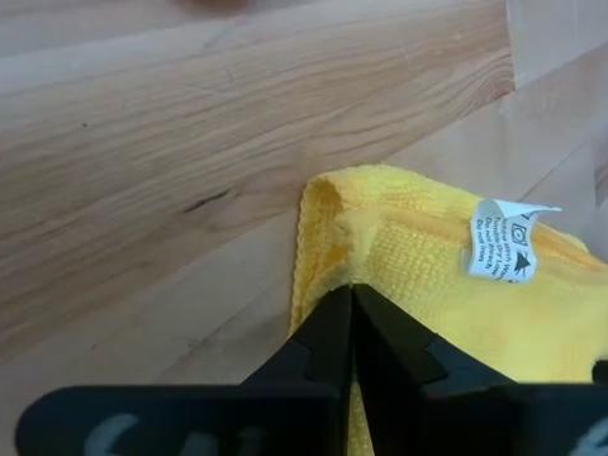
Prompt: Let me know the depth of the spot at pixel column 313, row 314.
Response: Roughly 8.5 centimeters from the viewpoint.

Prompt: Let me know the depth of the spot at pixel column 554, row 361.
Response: Roughly 13.3 centimeters from the viewpoint.

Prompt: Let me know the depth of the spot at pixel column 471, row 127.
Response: Roughly 11.9 centimeters from the viewpoint.

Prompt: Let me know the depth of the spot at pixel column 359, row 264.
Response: Roughly 10.1 centimeters from the viewpoint.

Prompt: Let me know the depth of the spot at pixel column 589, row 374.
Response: Roughly 13.9 centimeters from the viewpoint.

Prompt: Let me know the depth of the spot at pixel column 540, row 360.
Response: Roughly 13.0 centimeters from the viewpoint.

